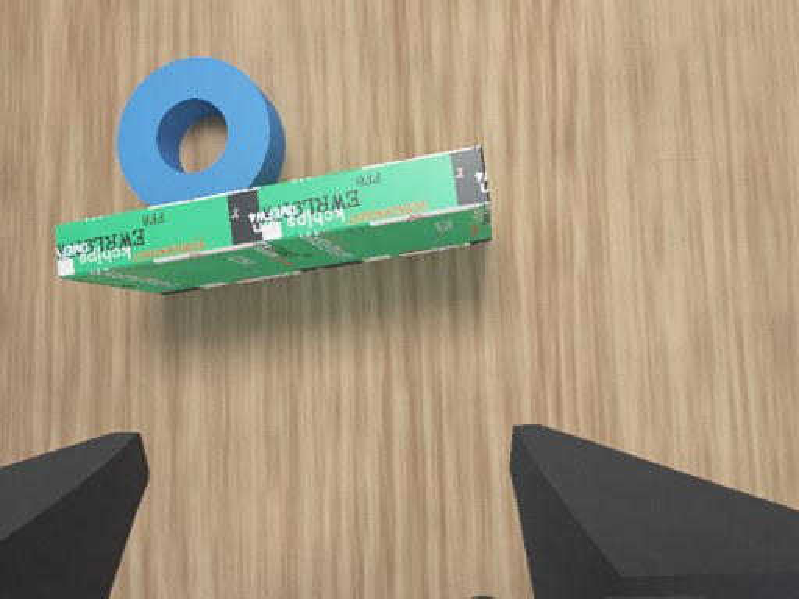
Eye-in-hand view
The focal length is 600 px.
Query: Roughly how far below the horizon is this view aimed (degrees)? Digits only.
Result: 80
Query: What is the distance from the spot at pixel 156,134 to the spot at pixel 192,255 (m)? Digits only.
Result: 0.089
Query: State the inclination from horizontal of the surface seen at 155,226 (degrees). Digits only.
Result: 0
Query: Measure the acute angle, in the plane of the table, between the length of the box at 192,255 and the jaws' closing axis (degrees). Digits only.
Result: 7
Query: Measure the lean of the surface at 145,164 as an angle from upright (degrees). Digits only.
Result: 90
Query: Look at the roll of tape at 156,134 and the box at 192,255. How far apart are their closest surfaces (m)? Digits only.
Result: 0.009
